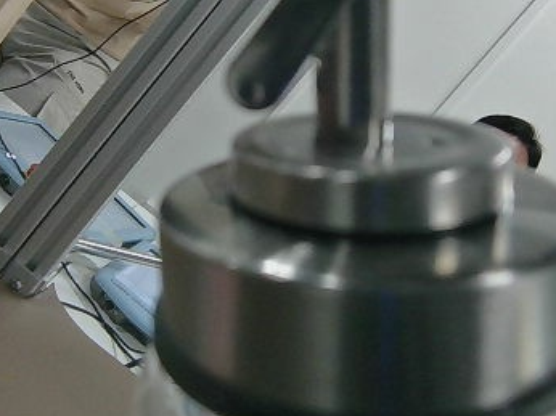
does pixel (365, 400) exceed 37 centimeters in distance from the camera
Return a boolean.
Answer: False
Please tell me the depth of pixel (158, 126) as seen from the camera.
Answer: 58.7 centimeters, roughly.
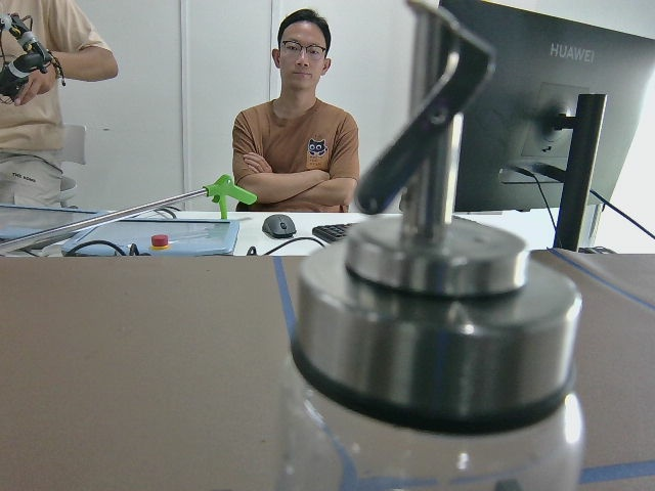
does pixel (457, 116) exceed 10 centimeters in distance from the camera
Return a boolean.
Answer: False
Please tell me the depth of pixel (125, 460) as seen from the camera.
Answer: 26.0 centimeters, roughly.
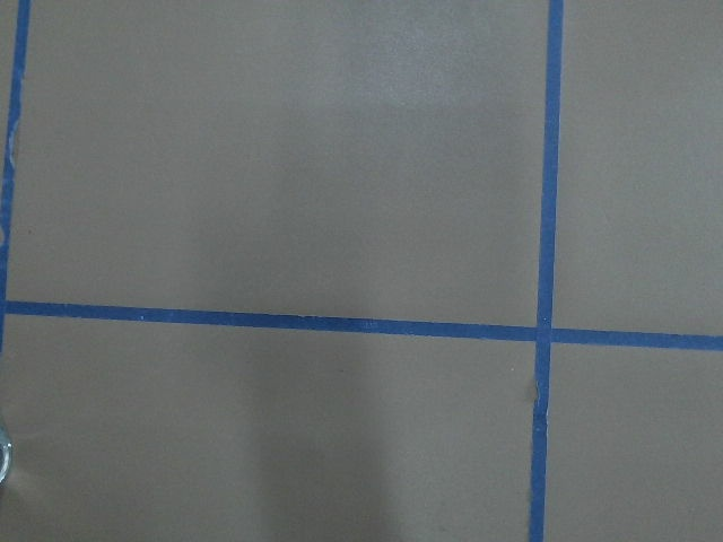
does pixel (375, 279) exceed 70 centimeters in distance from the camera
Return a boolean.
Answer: False
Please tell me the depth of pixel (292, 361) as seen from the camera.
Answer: 37.5 centimeters, roughly.
